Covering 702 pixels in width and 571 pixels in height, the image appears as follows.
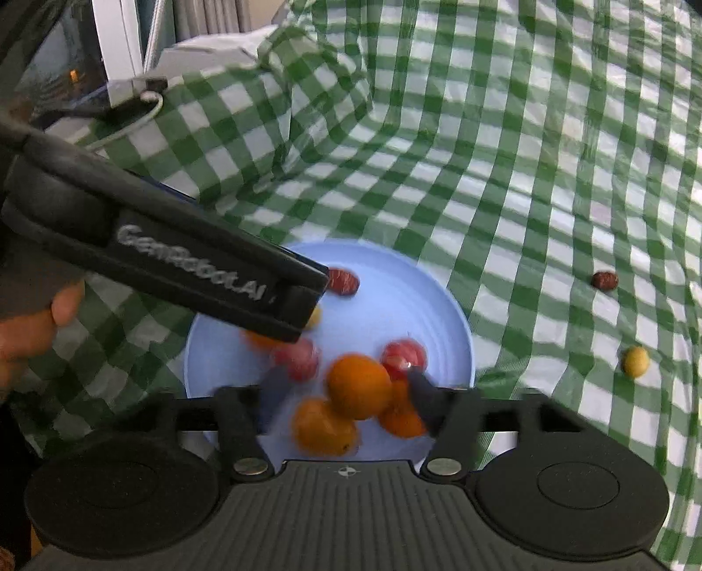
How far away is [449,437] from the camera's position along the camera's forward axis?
6.8 cm

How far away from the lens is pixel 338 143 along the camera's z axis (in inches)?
17.20

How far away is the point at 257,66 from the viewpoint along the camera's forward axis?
315 mm

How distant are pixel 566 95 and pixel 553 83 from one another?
26mm

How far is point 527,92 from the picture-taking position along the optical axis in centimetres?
34.8

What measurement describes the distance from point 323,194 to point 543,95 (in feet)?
1.135

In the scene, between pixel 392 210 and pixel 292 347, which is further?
pixel 392 210

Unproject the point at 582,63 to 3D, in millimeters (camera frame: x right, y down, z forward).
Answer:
(328, -324, 283)

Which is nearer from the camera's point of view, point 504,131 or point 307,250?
point 307,250

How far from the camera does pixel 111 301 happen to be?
0.666 feet

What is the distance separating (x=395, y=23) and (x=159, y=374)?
54.5 centimetres

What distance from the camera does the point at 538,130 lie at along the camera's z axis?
35.9 cm

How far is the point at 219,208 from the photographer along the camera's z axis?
12.76 inches

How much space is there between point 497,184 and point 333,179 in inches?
8.16

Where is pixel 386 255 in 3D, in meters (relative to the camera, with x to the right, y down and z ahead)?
(0.031, -0.032, 0.269)

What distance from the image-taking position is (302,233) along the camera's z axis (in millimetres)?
313

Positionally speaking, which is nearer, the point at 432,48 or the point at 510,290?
the point at 510,290

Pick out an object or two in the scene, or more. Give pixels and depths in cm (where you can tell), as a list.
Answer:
- green checked cloth [504, 175]: 38.6 cm
- yellow fruit [635, 360]
